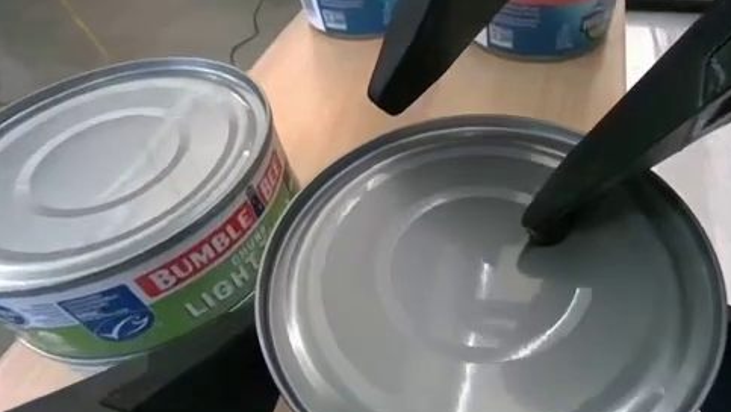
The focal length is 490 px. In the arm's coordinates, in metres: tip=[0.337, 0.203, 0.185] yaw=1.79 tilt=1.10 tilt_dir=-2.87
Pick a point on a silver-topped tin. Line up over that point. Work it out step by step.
Silver-topped tin: at (479, 282)
Spot straight below the gripper: (484, 311)
Offset right in the picture ≈ 0.000 m
Offset up in the picture ≈ -0.002 m
Picture right, in the arm's axes = (cos(yaw), sin(yaw)) = (cos(1.79), sin(1.79)) = (-0.217, 0.976)
Picture up, in the arm's axes = (-sin(yaw), cos(yaw)) = (-0.976, -0.217)
Move = offset right × picture right + offset up × picture up = 0.000 × (-0.217, 0.976) + (-0.002) × (-0.976, -0.217) = (0.002, 0.000) m
Target = tip + move = (0.337, 0.203) + (0.002, 0.000) = (0.339, 0.203) m
Distance to move = √(0.002² + 0.000²) = 0.002 m
Lined up before the move (within 0.02 m)? 0.002 < 0.02, so yes
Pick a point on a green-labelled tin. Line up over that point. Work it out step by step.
Green-labelled tin: at (109, 197)
Spot straight below the gripper: (484, 311)
Offset right in the picture ≈ -0.086 m
Offset up in the picture ≈ 0.023 m
Picture right, in the arm's axes = (cos(yaw), sin(yaw)) = (cos(1.79), sin(1.79)) = (-0.217, 0.976)
Picture up, in the arm's axes = (-sin(yaw), cos(yaw)) = (-0.976, -0.217)
Move = offset right × picture right + offset up × picture up = -0.086 × (-0.217, 0.976) + 0.023 × (-0.976, -0.217) = (-0.004, -0.089) m
Target = tip + move = (0.337, 0.203) + (-0.004, -0.089) = (0.333, 0.114) m
Distance to move = √((-0.004)² + (-0.089)²) = 0.089 m
Lined up before the move (within 0.02 m)? 0.089 ≥ 0.02, so no
